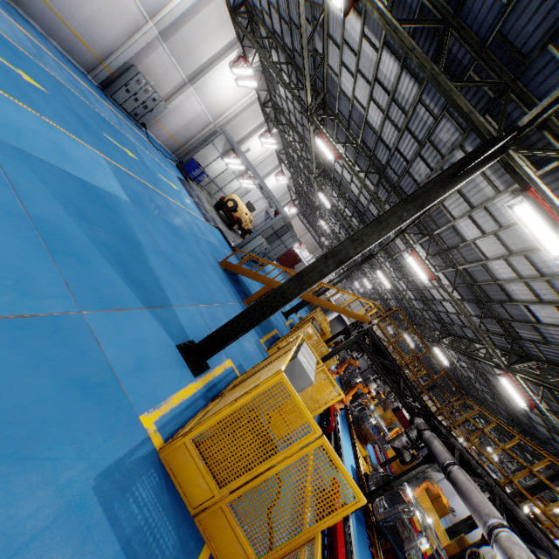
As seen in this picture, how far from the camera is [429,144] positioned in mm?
9453

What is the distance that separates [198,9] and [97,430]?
19219 mm

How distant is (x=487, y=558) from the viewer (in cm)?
931

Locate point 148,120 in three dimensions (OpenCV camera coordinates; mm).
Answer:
(-8088, -9874, 17312)

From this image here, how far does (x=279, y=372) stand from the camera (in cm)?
397

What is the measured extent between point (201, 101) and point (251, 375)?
2002cm

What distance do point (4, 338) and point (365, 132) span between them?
1400 centimetres

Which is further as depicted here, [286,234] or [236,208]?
[286,234]

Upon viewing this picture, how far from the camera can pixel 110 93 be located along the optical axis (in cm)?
1484

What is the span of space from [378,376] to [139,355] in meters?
14.4

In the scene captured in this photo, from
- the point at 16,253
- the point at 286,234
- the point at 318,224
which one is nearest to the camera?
the point at 16,253

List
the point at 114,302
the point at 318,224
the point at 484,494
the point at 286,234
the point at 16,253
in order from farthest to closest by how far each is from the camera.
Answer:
1. the point at 318,224
2. the point at 286,234
3. the point at 484,494
4. the point at 114,302
5. the point at 16,253

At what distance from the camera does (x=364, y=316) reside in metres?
12.8

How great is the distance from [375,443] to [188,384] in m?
15.4

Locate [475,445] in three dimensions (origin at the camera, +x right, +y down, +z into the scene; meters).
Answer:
(5.76, 4.89, 8.21)

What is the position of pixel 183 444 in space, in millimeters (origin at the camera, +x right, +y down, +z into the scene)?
(-1404, 2416, 4102)

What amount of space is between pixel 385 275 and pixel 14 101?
20.1m

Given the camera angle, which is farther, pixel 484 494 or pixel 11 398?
pixel 484 494

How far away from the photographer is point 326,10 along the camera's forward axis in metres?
9.66

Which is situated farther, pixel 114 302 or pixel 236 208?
pixel 236 208

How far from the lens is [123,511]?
10.7 ft

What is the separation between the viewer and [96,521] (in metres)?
2.96

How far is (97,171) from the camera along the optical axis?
826 centimetres
